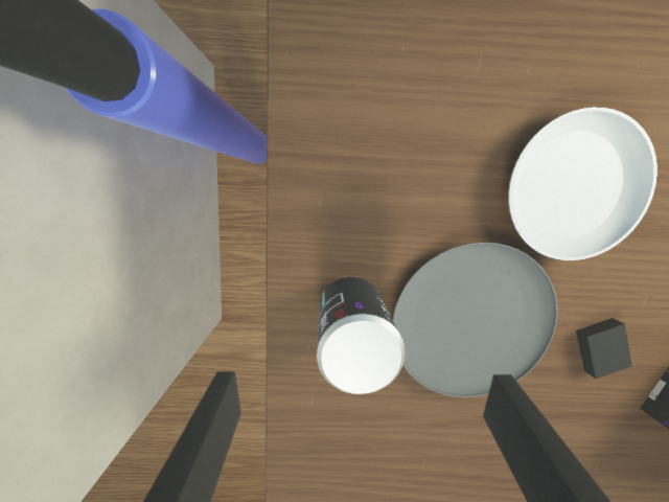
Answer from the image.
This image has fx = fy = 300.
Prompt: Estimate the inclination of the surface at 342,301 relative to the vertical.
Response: 0°

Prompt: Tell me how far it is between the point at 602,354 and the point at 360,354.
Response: 32.3 centimeters

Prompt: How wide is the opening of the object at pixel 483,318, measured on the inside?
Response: 19.2 centimeters

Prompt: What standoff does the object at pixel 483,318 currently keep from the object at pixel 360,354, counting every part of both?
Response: 1.2 centimeters

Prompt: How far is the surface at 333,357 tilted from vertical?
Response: 90°

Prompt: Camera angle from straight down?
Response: 13°

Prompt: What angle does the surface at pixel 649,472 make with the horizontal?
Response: 0°

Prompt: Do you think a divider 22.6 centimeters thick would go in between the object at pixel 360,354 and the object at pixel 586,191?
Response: No

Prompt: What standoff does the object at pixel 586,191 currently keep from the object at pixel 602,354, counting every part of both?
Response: 9.8 centimeters

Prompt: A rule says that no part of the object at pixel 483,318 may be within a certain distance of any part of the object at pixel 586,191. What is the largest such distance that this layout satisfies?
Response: 0.9 centimeters

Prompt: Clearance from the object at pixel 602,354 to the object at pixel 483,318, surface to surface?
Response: 3.9 centimeters

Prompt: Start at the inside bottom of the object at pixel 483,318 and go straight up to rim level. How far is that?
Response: 1.2 centimeters

